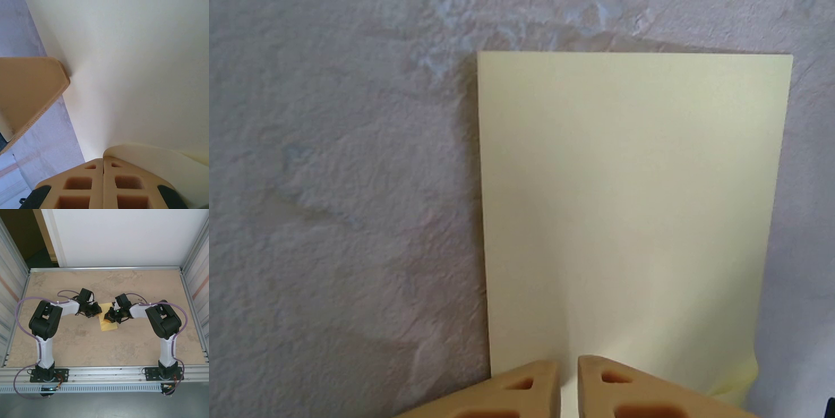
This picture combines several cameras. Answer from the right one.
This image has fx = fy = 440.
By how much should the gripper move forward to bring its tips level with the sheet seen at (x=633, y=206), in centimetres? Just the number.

1.7

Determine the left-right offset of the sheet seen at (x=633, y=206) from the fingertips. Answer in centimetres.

1.5 to the right

